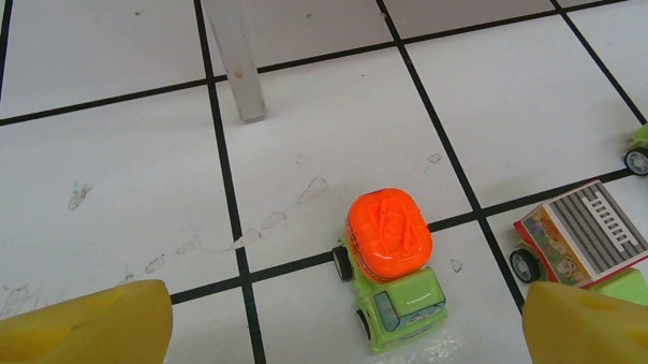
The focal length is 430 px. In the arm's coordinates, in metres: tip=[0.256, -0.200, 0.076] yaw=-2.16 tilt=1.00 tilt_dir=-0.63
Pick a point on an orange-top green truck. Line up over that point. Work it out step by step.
Orange-top green truck: at (388, 258)
Going straight down, the gripper lands at: (334, 340)
Offset right in the image ≈ 0.015 m
Offset up in the image ≈ 0.021 m
Image right, in the arm's axes = (cos(yaw), sin(yaw)) = (cos(-2.16), sin(-2.16)) = (-0.556, -0.831)
Image up, in the arm's axes = (-sin(yaw), cos(yaw)) = (0.831, -0.556)
Move = offset right × image right + offset up × image up = 0.015 × (-0.556, -0.831) + 0.021 × (0.831, -0.556) = (0.009, -0.024) m
Goal = tip + move = (0.256, -0.200) + (0.009, -0.024) = (0.265, -0.224) m
Length of the move = √(0.009² + (-0.024)²) = 0.026 m
Lined up before moving (within 0.02 m)? 0.026 ≥ 0.02, so no
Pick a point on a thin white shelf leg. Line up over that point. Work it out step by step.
Thin white shelf leg: at (220, 6)
Going straight down, the gripper lands at: (334, 340)
Offset right in the image ≈ -0.043 m
Offset up in the image ≈ 0.093 m
Image right, in the arm's axes = (cos(yaw), sin(yaw)) = (cos(-2.16), sin(-2.16)) = (-0.556, -0.831)
Image up, in the arm's axes = (-sin(yaw), cos(yaw)) = (0.831, -0.556)
Move = offset right × image right + offset up × image up = -0.043 × (-0.556, -0.831) + 0.093 × (0.831, -0.556) = (0.101, -0.016) m
Goal = tip + move = (0.256, -0.200) + (0.101, -0.016) = (0.357, -0.216) m
Length of the move = √(0.101² + (-0.016)²) = 0.102 m
Lined up before moving (within 0.02 m)? 0.102 ≥ 0.02, so no
